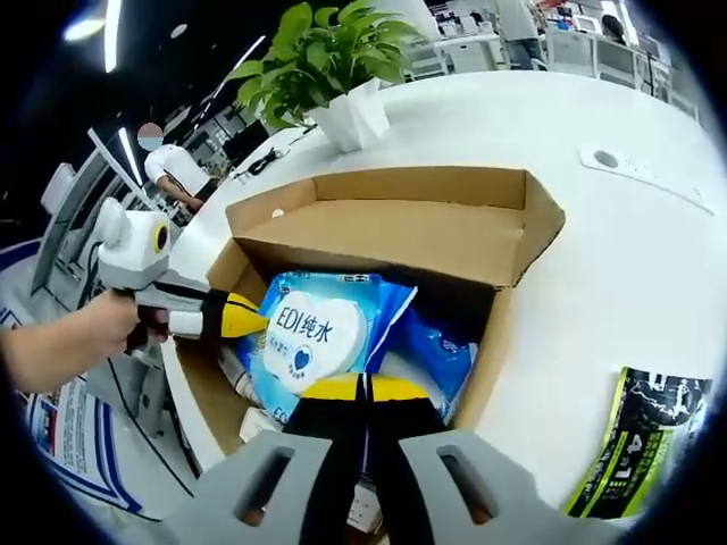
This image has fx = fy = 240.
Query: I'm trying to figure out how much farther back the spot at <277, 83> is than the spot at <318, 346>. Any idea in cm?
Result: about 18.1 cm
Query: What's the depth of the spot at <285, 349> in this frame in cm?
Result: about 15.8 cm
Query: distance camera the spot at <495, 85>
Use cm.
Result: about 41.8 cm
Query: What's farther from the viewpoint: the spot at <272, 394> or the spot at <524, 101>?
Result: the spot at <524, 101>
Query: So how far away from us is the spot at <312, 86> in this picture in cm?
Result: about 32.4 cm
